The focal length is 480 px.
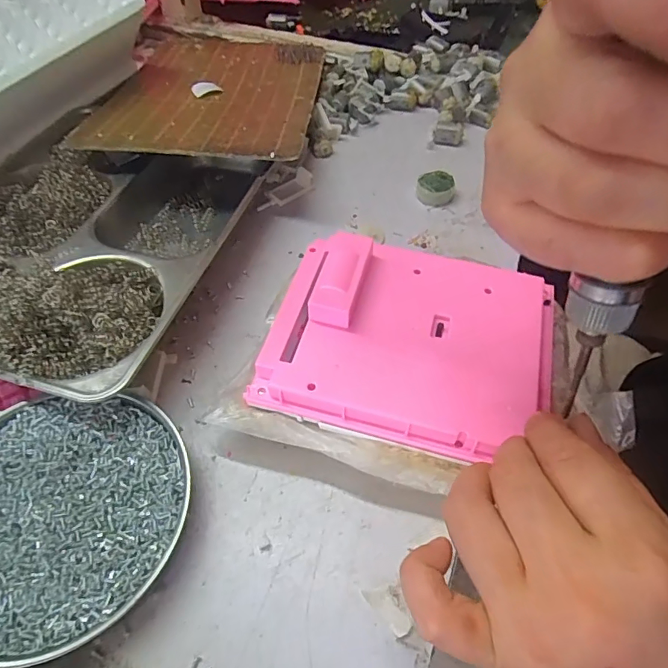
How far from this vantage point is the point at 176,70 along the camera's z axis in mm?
523

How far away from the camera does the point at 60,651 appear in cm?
21.0

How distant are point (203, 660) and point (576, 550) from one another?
18.0 centimetres

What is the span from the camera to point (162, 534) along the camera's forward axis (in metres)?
0.249

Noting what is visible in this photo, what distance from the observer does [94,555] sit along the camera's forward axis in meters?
0.242

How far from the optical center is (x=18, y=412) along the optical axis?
278 mm

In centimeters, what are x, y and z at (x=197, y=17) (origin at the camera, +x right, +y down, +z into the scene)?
(-17.8, -41.3, 62.8)

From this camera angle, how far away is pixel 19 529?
0.810ft

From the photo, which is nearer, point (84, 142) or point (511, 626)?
point (511, 626)

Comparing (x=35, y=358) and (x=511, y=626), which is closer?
(x=511, y=626)

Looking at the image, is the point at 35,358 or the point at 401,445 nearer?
the point at 401,445

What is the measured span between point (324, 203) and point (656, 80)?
0.340 m

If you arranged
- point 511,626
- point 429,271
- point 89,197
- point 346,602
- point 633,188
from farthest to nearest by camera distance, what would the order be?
point 89,197 → point 429,271 → point 346,602 → point 511,626 → point 633,188

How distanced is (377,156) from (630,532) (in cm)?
41.7

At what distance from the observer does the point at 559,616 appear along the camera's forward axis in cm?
14.9

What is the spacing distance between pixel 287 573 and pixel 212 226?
0.907 ft

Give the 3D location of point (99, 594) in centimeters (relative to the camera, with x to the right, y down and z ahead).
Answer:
(-11.1, 12.3, 22.8)

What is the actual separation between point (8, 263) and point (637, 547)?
15.01 inches

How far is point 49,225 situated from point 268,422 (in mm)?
245

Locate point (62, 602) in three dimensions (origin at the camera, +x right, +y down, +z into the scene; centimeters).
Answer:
(-12.7, 12.5, 22.6)

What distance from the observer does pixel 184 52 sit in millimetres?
560

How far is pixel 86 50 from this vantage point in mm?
430

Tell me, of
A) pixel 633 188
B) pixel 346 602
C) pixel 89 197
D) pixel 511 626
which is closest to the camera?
pixel 633 188
